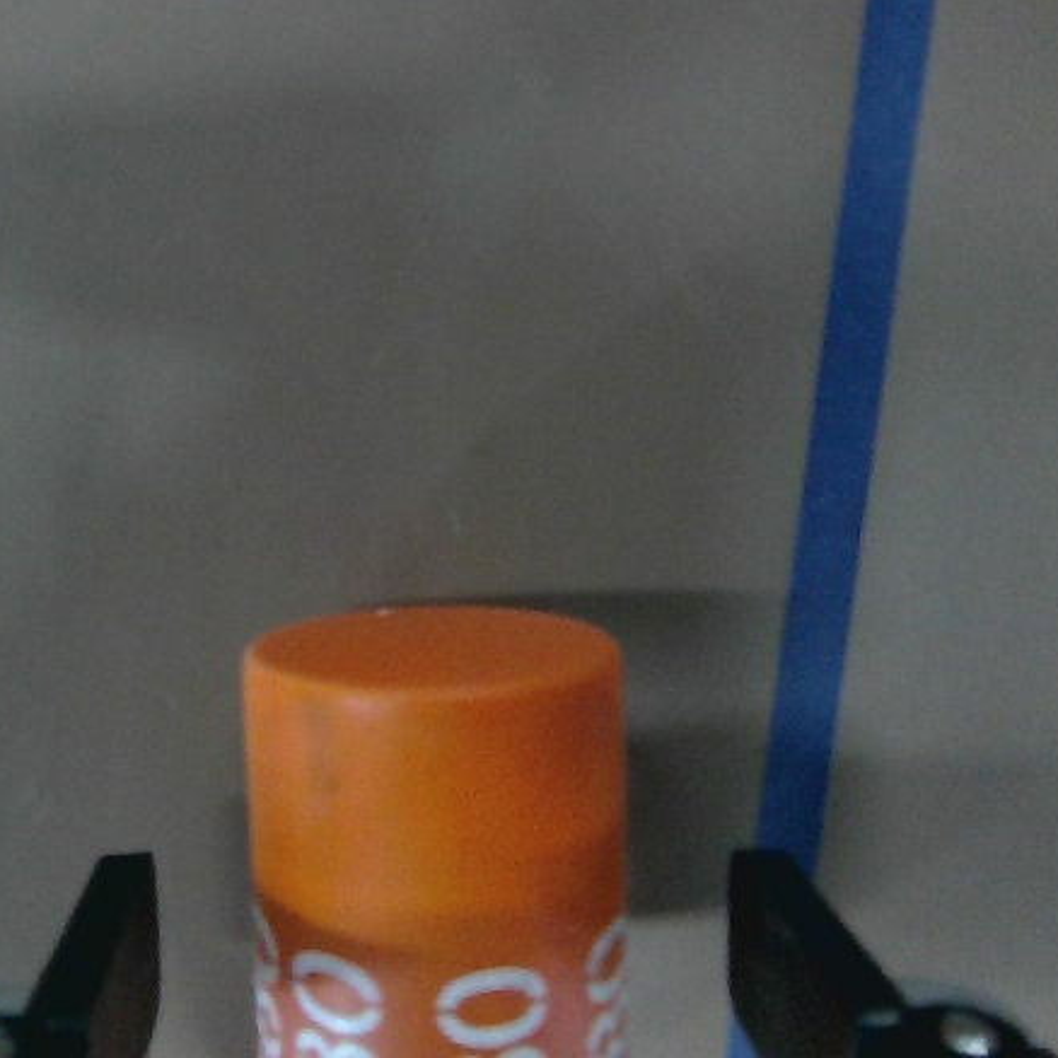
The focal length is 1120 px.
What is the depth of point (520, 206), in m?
0.154
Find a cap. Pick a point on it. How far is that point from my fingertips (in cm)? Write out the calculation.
Where the fingertips would meet: at (452, 884), depth ≈ 16.0 cm
Cap: at (438, 781), depth ≈ 11.9 cm
Ahead = object depth - fingertip depth = 11.9 - 16.0 = -4.1 cm
Right of the fingertips ≈ -0.5 cm
Down from the fingertips ≈ -2.6 cm
Straight-line distance = √(ahead² + right² + down²) = √((-4.1)² + (-0.5)² + (-2.6)²) = 4.9 cm
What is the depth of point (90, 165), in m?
0.149
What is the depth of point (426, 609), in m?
0.157
